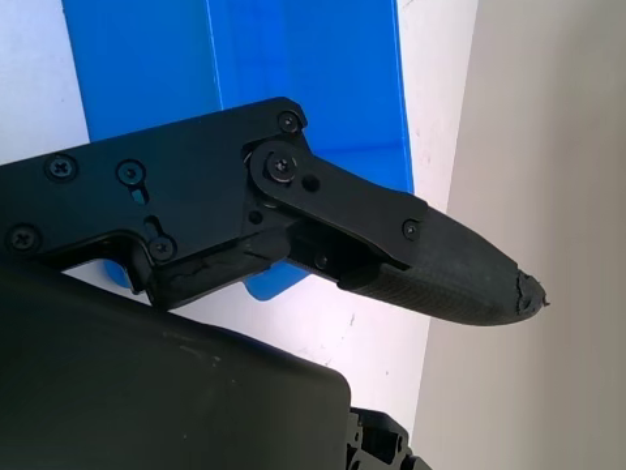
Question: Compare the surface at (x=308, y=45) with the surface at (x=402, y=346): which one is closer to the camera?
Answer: surface at (x=308, y=45)

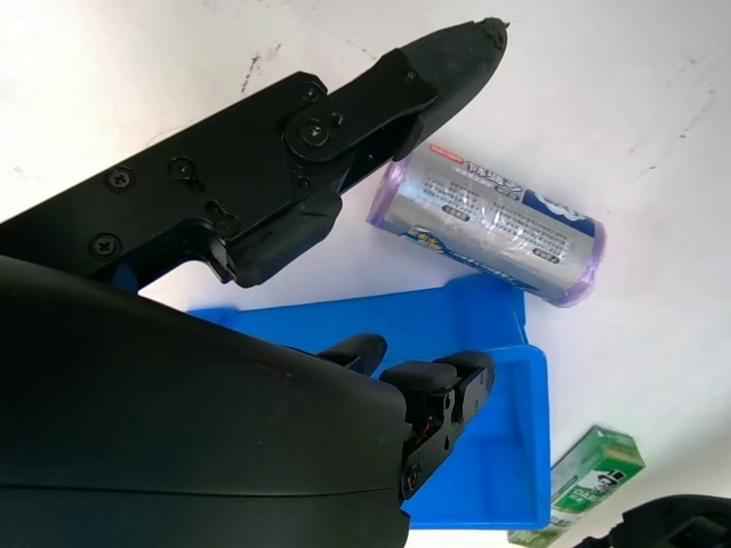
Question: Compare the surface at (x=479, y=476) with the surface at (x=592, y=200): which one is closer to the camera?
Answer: surface at (x=592, y=200)

